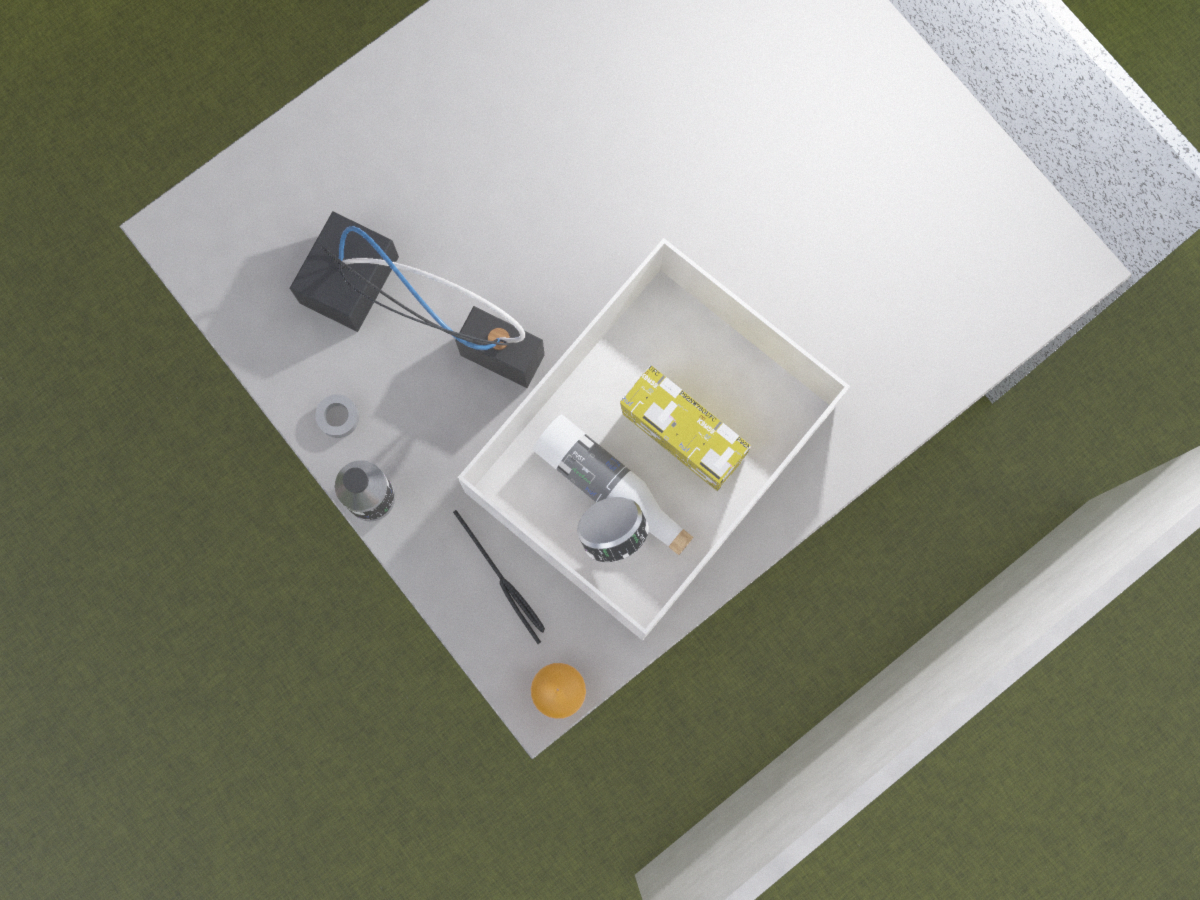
Q1. What depth does the camera see the spot at (1168,485) at? Report lengths in feet.
A1. Looks like 7.2 feet.

Q2. What depth does the camera see the box at (684,428) at? Report lengths in feet.
A2. Looks like 6.5 feet.

Q3. What depth does the camera see the bottle at (604,477) at? Report lengths in feet.
A3. Looks like 6.6 feet.

Q4. What depth does the camera see the can at (612,529) at? Report lengths in feet.
A4. Looks like 6.4 feet.

Q5. What depth does the camera see the spot at (541,409) at? Report lengths in feet.
A5. Looks like 6.9 feet.

Q6. What depth does the camera see the spot at (645,502) at? Report lengths in feet.
A6. Looks like 6.6 feet.

Q7. Roughly how far is the can at (612,529) from the box at (684,428) in the actual scene? Report lengths in feet.
A7. Straight line: 0.5 feet.

Q8. Please report the distance between the lens and the spot at (734,600). Report lengths in feet.
A8. Somewhere near 9.3 feet.

